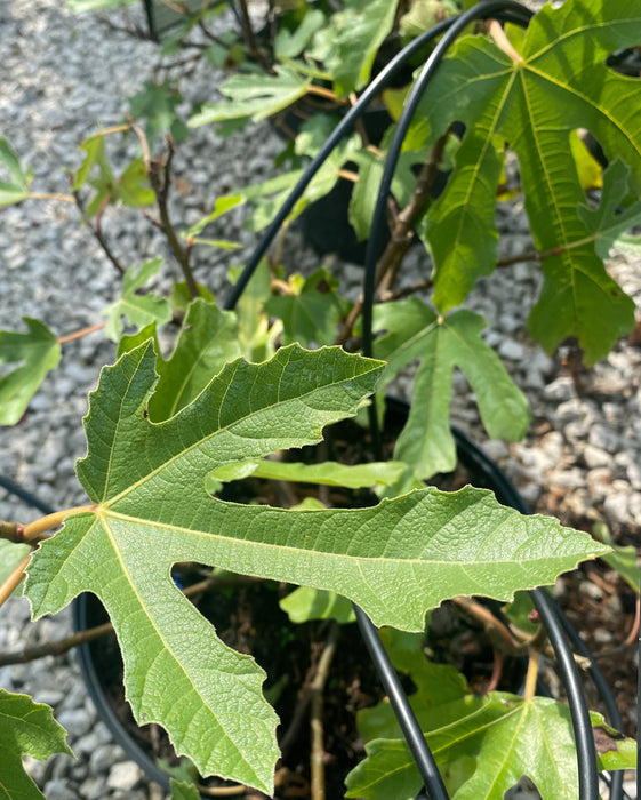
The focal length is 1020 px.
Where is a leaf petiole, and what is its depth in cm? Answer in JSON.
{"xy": [51, 521], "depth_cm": 41.5}
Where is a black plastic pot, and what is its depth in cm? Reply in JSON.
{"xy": [96, 610], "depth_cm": 62.0}
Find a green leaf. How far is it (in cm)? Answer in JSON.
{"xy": [258, 540], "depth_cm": 40.1}
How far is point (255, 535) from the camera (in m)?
0.402
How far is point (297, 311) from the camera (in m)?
0.632
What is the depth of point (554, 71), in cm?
51.2
